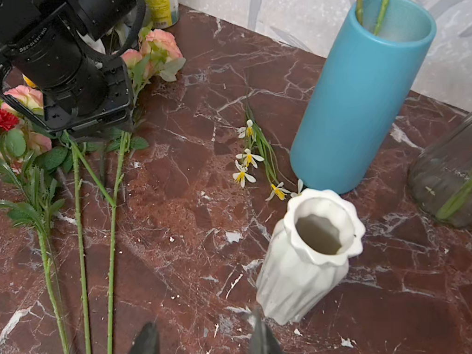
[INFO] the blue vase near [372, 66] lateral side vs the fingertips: right
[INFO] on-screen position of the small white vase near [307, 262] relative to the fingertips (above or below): above
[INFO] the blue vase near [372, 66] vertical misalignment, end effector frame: 3.2 centimetres up
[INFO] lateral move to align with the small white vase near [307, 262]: 7.0 centimetres to the right
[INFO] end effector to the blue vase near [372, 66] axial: 21.5 centimetres
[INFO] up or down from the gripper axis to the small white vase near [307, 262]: down
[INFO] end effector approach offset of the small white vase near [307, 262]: 9.9 centimetres
